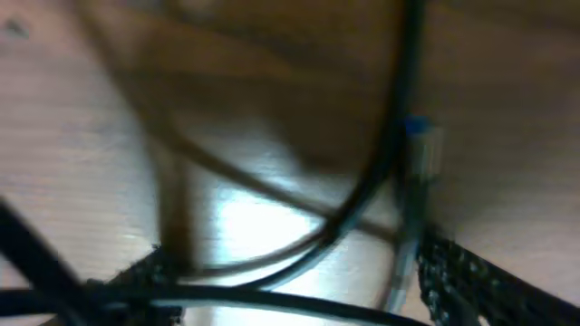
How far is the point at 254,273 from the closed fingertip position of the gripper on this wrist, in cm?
1.3

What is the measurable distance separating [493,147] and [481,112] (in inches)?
0.45

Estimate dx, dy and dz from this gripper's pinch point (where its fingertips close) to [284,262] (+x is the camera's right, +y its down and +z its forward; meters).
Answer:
(-0.001, -0.001, 0.004)

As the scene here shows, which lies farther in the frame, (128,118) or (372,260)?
(372,260)

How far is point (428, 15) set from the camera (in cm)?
6.7

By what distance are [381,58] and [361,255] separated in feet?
0.204

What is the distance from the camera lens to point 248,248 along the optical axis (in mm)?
96

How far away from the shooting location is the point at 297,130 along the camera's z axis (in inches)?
3.09

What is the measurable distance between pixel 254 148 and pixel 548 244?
0.329 ft

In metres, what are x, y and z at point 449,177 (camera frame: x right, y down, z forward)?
(0.047, 0.004, 0.084)

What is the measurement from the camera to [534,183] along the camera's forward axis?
0.279 feet

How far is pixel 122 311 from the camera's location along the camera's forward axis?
69mm

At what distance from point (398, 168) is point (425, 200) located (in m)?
0.014

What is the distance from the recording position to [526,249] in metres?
0.096

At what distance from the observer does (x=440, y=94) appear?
0.074 metres

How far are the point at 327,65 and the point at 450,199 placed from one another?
0.180ft

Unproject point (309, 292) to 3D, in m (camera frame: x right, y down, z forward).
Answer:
(0.008, 0.047, 0.104)

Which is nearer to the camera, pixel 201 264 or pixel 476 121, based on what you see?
pixel 476 121

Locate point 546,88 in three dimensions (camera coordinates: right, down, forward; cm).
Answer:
(6.5, -1.8, 7.3)

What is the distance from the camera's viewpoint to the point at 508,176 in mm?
84

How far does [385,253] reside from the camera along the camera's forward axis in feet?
0.317

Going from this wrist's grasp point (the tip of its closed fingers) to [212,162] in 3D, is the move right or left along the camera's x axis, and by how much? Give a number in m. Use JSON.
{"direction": "left", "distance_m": 0.021}

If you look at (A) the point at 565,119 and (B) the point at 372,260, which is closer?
(A) the point at 565,119

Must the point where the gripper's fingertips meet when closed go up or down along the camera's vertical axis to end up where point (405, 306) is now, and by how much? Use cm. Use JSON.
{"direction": "down", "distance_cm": 1.9}

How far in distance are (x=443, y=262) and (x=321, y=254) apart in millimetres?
36
